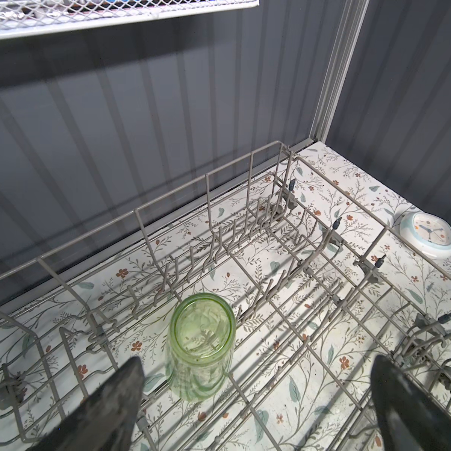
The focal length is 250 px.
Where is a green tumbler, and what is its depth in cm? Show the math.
Position in the image: (202, 326)
Opposite edges: (168, 344), (233, 350)
Size in the image = √((233 - 168)² + (350 - 344)²) = 65 px
Actual size ≈ 5.6 cm
Distance = focal length · actual size / size in the image = 250 · 5.6 / 65 = 21.5 cm
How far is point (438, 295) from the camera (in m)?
0.479
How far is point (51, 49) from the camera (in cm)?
28.1
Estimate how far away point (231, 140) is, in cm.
56.4
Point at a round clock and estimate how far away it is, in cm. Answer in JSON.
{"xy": [425, 230], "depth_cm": 53.4}
